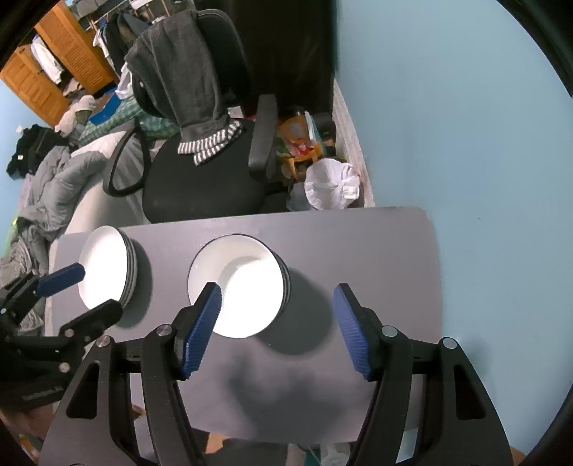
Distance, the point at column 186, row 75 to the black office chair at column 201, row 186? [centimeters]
38.2

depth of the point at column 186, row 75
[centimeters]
52.6

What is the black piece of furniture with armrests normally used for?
It is normally used for sitting on, such as when working at a desk.

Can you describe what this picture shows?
A black gripper with blue-tipped fingers is over a grey table holding round white-topped dishes, with a black office chair, clothes and a pale blue wall around it.

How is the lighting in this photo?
Fairly bright, with soft shadows

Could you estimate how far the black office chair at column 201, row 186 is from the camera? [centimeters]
65.0

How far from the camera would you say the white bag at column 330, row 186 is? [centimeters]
69.7

